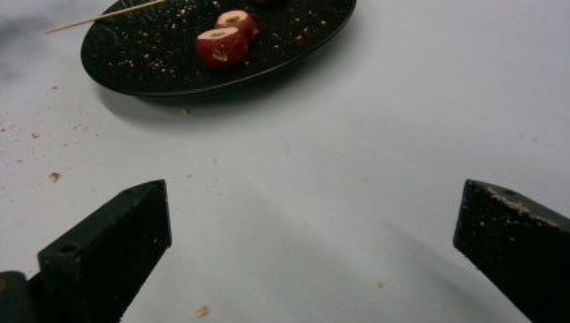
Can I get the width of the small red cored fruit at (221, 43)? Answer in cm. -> 3.0 cm or so.
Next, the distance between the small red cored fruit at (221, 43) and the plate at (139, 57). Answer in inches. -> roughly 3.2 in
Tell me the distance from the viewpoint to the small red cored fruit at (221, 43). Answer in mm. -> The camera is 171 mm from the small red cored fruit at (221, 43).
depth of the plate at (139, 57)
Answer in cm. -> The camera is 21.3 cm from the plate at (139, 57).
